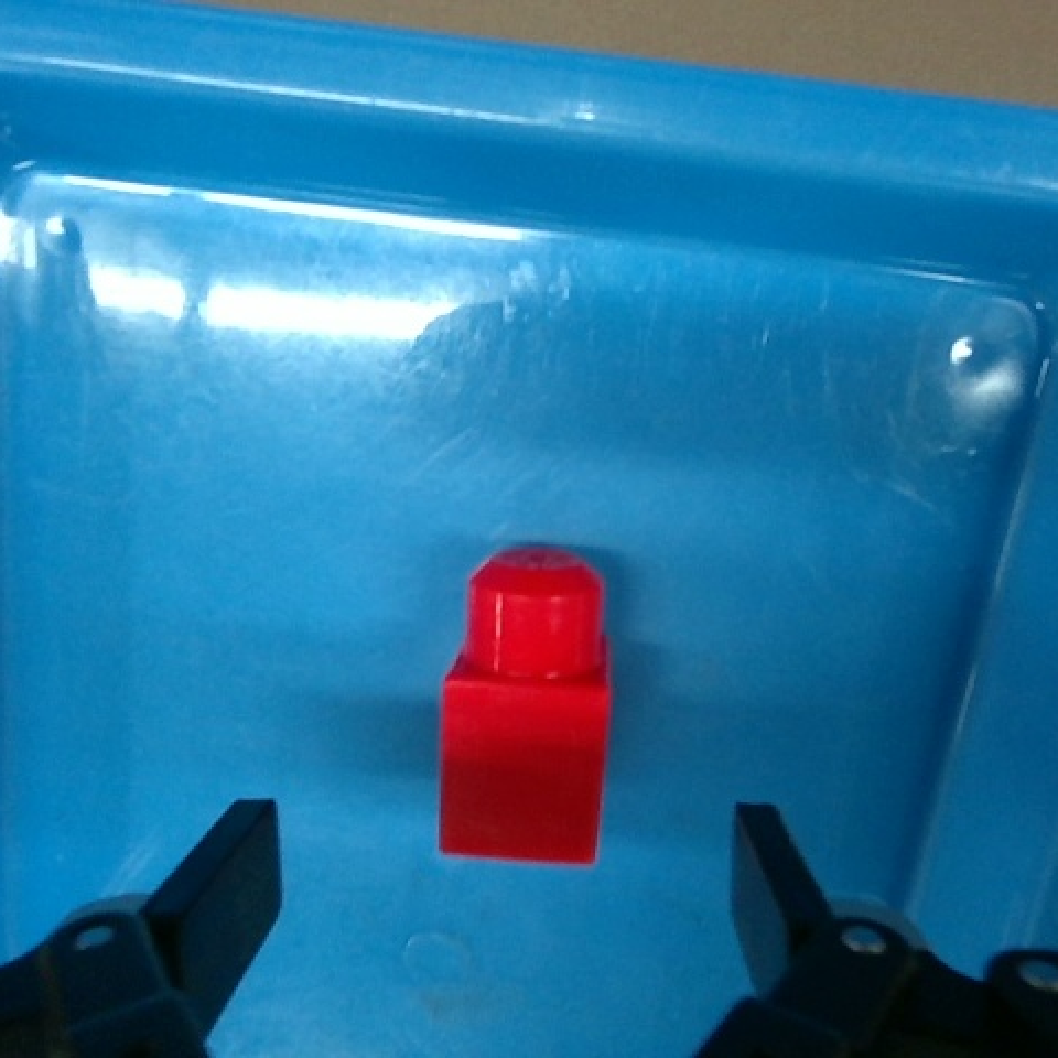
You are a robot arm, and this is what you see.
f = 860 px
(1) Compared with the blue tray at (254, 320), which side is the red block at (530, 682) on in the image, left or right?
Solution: right
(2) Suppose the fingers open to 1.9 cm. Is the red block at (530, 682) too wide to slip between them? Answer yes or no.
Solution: yes
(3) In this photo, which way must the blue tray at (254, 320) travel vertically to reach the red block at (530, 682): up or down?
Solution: down
